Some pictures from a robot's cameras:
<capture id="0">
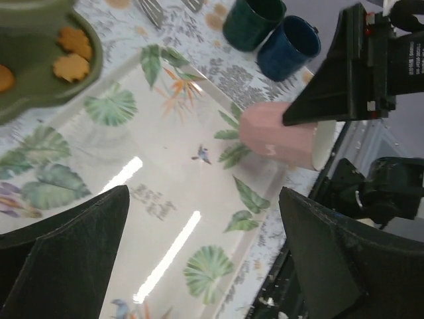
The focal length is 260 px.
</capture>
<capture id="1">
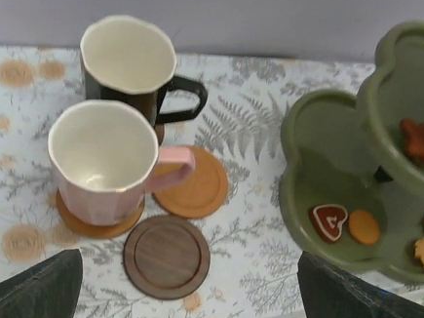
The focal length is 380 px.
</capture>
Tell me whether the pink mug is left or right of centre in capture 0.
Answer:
right
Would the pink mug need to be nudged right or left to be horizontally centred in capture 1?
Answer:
right
